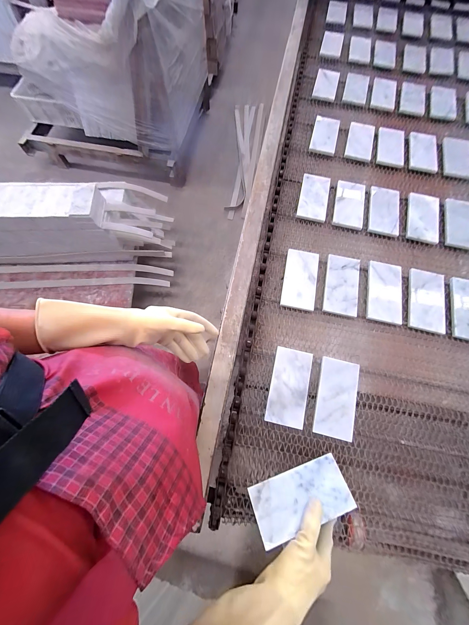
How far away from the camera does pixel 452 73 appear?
980 mm

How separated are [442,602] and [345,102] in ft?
7.572

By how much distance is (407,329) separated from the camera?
0.576 meters

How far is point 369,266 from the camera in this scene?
614 millimetres

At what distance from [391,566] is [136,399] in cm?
168.9

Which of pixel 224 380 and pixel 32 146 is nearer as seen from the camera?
pixel 224 380

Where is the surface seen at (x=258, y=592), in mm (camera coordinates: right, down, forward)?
(32, 374, 312)

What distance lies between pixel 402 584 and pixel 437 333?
1397 mm

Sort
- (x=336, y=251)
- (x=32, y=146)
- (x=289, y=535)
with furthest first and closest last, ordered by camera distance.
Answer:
(x=32, y=146)
(x=336, y=251)
(x=289, y=535)

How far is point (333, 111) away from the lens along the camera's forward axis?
87.6cm

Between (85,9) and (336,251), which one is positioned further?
(85,9)

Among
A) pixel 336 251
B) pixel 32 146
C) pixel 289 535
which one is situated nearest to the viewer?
pixel 289 535

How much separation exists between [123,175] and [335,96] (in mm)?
1635

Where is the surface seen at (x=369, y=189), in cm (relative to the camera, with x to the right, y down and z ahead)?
(41.4, -37.6, 71.4)

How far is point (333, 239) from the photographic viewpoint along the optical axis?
2.146 feet

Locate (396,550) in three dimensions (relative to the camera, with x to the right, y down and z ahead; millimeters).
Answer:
(324, 477, 468)

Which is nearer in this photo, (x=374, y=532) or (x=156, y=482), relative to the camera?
(x=156, y=482)

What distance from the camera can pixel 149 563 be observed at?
0.547ft

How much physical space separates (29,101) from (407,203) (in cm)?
251.2

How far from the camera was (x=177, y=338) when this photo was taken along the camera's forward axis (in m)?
0.463

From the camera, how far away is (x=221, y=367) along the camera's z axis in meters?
0.512

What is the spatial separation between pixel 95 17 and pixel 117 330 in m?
1.852

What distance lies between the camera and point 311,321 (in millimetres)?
574
